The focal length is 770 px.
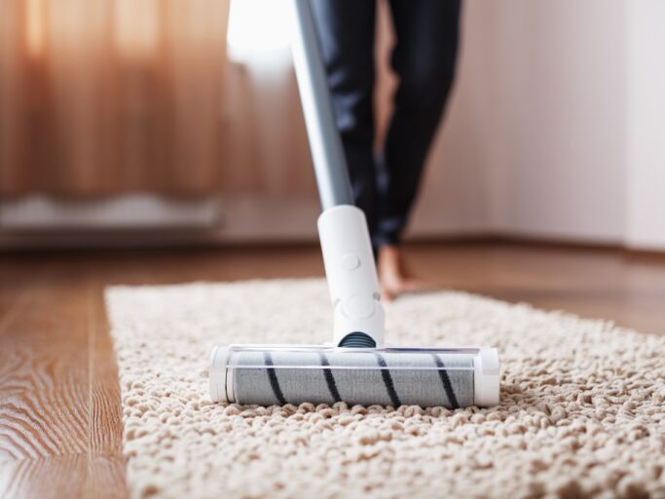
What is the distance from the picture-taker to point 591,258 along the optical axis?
250 cm

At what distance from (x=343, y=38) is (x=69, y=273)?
1145 millimetres

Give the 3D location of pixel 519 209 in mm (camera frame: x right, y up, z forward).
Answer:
(808, 175, 3332)

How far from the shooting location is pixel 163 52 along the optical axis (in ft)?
9.03

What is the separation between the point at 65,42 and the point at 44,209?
58cm

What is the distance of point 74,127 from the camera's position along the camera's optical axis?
105 inches

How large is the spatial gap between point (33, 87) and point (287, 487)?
2.48 metres

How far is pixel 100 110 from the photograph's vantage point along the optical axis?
106 inches

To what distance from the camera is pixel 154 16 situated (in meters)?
2.73

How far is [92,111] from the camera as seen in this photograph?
2.68m

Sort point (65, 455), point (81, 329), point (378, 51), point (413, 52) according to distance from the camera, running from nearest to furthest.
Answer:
point (65, 455)
point (81, 329)
point (413, 52)
point (378, 51)

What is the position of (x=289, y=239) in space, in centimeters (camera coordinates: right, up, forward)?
(-18, 4, 315)

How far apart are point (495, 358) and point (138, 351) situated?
49cm

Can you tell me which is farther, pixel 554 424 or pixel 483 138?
pixel 483 138

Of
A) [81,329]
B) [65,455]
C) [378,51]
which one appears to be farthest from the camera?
[378,51]

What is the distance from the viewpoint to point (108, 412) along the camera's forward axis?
716 mm

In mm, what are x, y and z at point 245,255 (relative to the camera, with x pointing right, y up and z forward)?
(-305, -22, 2703)

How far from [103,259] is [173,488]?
2.17 m

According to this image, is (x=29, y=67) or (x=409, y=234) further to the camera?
(x=409, y=234)

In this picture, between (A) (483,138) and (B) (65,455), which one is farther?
(A) (483,138)

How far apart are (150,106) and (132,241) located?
53cm

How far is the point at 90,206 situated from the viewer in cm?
276

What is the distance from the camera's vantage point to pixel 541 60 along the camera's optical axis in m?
3.13
